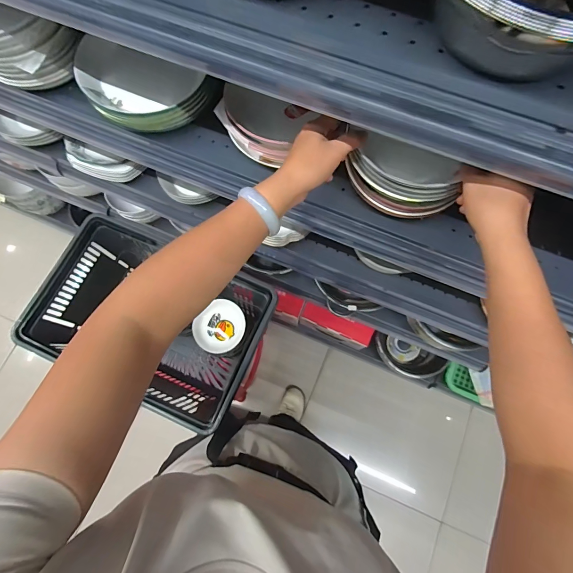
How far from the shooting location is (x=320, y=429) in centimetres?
125.7

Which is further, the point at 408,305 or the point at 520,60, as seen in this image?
the point at 408,305

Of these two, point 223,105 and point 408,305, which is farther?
point 408,305

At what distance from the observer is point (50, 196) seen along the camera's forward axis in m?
1.178

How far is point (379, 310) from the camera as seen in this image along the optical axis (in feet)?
2.849

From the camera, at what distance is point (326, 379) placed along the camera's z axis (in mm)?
1280

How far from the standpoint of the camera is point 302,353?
1.337 metres

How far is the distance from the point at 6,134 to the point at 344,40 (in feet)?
2.656

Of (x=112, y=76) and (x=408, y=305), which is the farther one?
(x=408, y=305)

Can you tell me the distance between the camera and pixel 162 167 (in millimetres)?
689

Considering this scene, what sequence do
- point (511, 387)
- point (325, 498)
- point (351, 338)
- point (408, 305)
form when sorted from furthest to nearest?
point (351, 338), point (408, 305), point (325, 498), point (511, 387)

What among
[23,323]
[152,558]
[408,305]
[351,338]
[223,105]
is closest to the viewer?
[152,558]

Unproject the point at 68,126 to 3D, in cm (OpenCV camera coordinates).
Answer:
(-41.8, -30.7, 63.9)

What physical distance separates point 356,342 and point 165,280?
2.792 ft

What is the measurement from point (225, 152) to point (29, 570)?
53.3 cm

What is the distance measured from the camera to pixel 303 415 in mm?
1261

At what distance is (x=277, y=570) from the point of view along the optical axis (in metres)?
0.223

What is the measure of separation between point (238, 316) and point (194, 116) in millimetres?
436

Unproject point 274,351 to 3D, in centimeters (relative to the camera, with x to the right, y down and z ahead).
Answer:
(-4.8, 26.9, 137.3)

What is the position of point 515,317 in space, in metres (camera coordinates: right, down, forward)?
(0.207, 0.028, 0.300)

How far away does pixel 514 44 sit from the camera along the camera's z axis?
0.872 ft

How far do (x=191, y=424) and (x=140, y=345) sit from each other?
0.441 metres

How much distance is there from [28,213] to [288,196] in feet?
4.168
